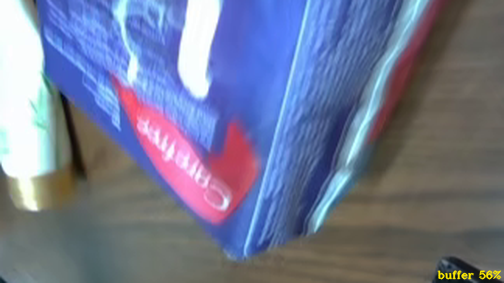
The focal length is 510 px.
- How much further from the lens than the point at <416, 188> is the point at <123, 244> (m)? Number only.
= 0.190
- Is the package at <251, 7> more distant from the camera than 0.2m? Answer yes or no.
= No.
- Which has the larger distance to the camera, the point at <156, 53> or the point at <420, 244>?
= point at <420, 244>
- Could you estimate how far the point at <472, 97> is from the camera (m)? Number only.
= 0.140
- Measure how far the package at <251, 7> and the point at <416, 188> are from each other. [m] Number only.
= 0.090
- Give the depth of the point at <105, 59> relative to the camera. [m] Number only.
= 0.154
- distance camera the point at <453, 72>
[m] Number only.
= 0.141
